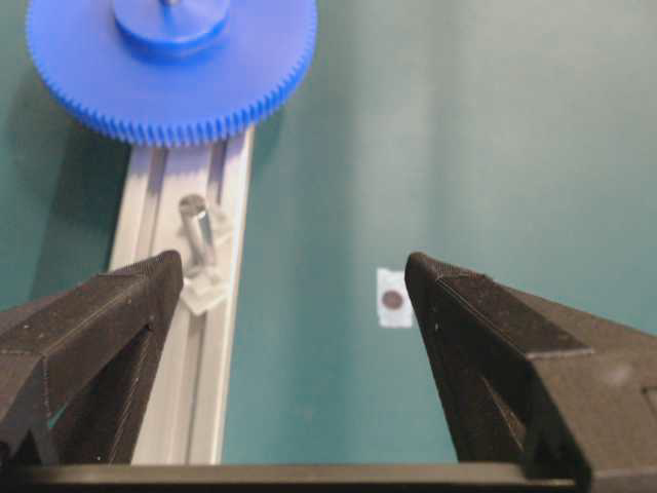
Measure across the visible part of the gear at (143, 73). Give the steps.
Physical span: about 13.8 cm
Endpoints: (40, 73), (305, 73)
Apparent span = 305 - 40 = 265 px
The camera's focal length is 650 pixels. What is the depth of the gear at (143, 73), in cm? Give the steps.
Distance from the camera = focal length * physical span / apparent span = 650 * 13.8 / 265 = 33.8 cm
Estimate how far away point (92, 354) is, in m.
0.113
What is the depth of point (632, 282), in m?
0.367
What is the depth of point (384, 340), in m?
0.346
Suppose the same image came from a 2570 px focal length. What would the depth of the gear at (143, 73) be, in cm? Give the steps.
Distance from the camera = focal length * physical span / apparent span = 2570 * 13.8 / 265 = 133.8 cm
